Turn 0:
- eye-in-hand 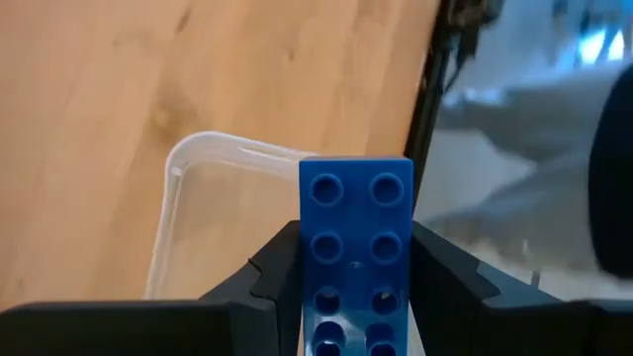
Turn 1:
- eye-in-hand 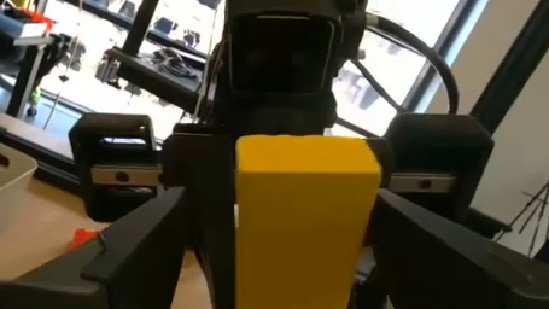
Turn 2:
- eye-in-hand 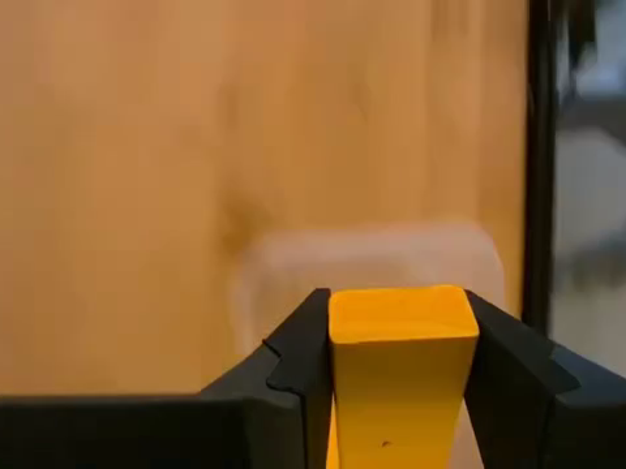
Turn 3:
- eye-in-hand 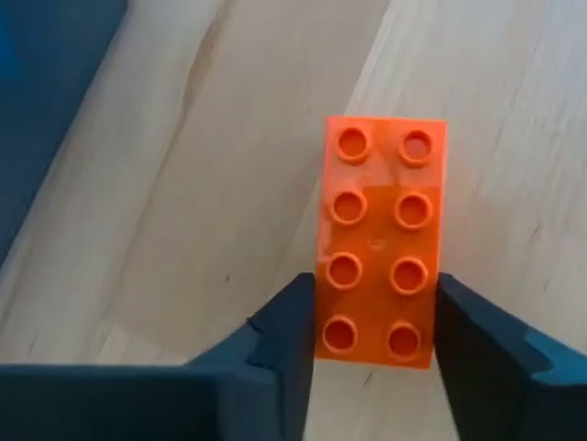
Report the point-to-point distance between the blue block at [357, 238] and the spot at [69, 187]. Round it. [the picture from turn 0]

9 inches.

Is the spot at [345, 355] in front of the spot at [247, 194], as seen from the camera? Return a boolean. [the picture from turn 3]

True

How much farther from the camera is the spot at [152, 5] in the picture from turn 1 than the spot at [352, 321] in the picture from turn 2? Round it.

39 inches.

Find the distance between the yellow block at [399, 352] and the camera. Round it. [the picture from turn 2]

3 inches.

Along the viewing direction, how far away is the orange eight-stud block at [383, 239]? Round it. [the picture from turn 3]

4 inches.

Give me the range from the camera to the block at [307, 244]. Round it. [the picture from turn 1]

4 inches.

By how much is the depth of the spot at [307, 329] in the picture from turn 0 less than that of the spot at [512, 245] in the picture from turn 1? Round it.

131 inches.

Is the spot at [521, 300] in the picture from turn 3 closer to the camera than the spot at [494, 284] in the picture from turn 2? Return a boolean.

True

